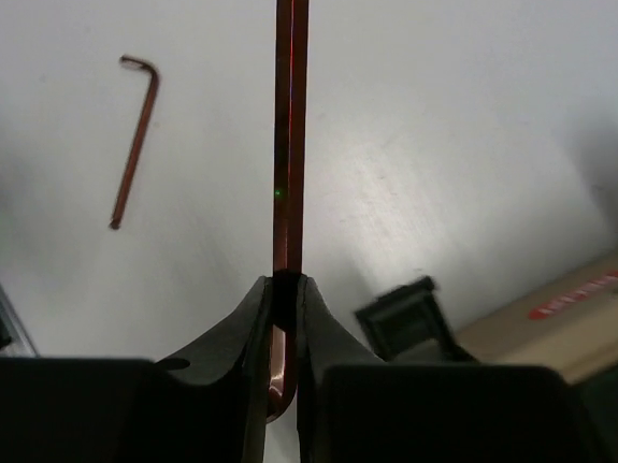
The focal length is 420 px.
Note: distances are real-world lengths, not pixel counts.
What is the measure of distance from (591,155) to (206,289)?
373mm

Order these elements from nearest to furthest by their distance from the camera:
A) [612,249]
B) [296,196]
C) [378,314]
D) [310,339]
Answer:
[310,339] < [296,196] < [378,314] < [612,249]

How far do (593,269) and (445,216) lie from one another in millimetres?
126

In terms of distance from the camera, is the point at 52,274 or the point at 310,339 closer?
the point at 310,339

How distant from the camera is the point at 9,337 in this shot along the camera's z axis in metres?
0.390

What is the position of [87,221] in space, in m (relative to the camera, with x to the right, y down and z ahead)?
(-0.209, -0.009, 0.394)

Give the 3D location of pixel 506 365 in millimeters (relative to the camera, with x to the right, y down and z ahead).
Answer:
(16, 11, 33)

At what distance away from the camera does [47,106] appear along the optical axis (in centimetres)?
39.7

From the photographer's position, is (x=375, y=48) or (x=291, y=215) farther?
(x=375, y=48)

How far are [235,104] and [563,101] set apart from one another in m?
0.300

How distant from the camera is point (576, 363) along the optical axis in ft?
0.693

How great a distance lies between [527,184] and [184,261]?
0.323 m

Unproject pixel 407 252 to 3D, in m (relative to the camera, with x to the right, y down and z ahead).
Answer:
(0.090, 0.020, 0.385)

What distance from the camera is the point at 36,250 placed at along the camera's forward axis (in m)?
0.395

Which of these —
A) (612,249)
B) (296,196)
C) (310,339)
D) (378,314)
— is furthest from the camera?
(612,249)

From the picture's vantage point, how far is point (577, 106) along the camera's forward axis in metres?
0.383

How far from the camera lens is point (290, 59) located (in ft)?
0.432

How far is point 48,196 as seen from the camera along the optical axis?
395 mm

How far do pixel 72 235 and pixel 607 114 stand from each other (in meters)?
0.508

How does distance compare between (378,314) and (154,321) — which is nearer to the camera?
(378,314)

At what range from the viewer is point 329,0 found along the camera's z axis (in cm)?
39.1

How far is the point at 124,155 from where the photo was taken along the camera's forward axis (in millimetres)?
393

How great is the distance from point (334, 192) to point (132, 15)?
254 mm
